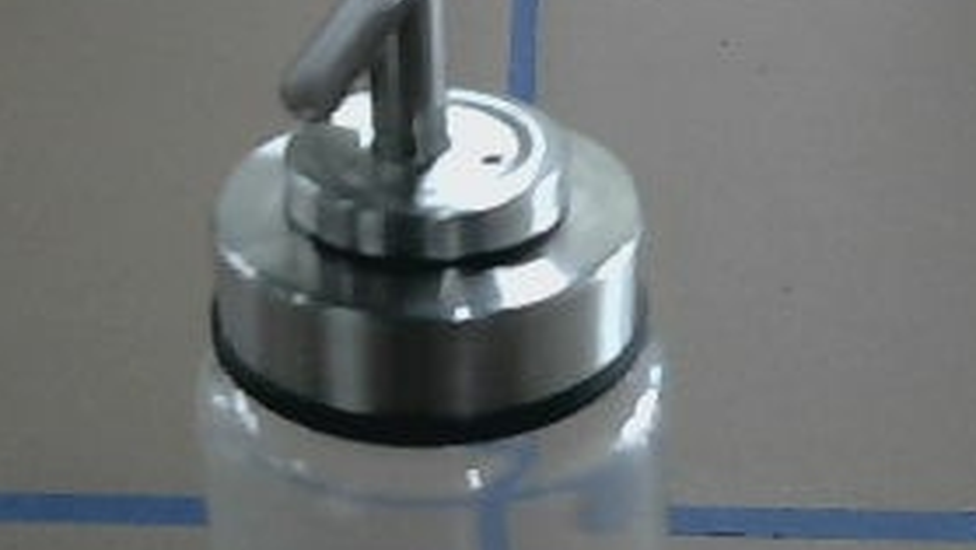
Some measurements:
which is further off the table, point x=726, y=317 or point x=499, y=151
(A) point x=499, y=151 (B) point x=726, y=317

(A)

